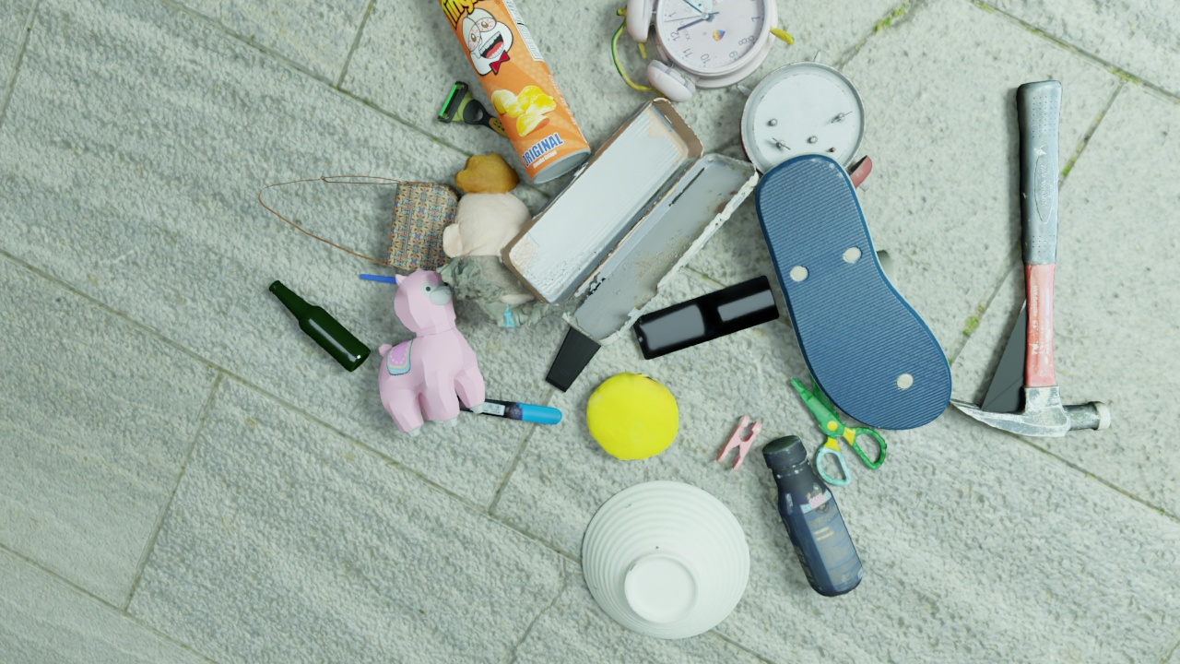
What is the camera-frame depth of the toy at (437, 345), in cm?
84.4
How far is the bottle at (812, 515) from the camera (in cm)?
83.8
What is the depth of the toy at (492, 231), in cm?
81.9
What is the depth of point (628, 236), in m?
0.714
